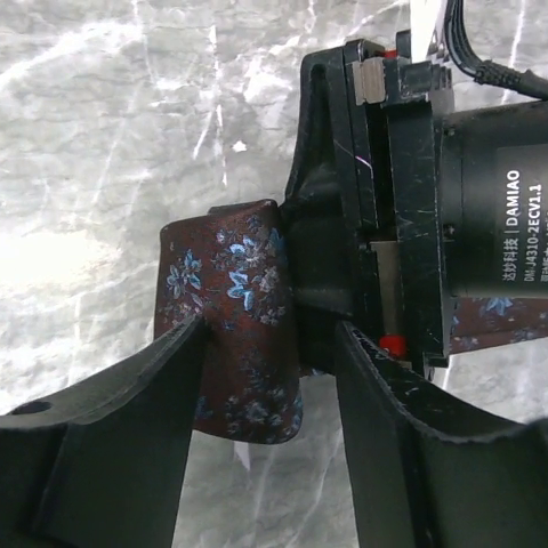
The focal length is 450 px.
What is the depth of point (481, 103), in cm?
26.2
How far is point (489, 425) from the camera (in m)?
0.07
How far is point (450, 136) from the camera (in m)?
0.12
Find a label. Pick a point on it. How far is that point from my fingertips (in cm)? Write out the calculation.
Where the fingertips would meet: pixel (269, 330), depth ≈ 14.9 cm
Label: pixel (541, 233), depth ≈ 10.8 cm
Ahead = object depth - fingertip depth = 10.8 - 14.9 = -4.1 cm
Right of the fingertips ≈ 6.8 cm
Down from the fingertips ≈ -2.8 cm
Straight-line distance = √(ahead² + right² + down²) = √((-4.1)² + 6.8² + (-2.8)²) = 8.4 cm
